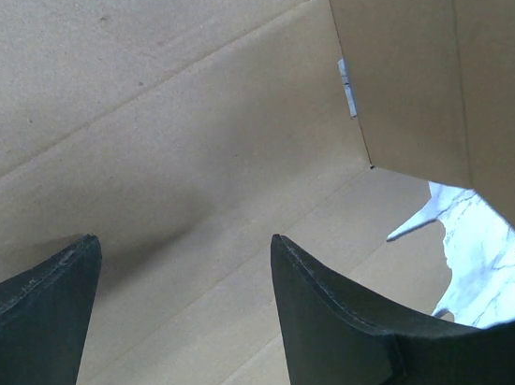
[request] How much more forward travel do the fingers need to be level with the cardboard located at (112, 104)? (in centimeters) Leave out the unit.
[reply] 3.5
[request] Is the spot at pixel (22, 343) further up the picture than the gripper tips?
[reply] no
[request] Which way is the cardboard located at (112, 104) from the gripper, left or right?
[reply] left
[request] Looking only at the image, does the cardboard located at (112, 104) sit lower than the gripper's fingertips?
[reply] no
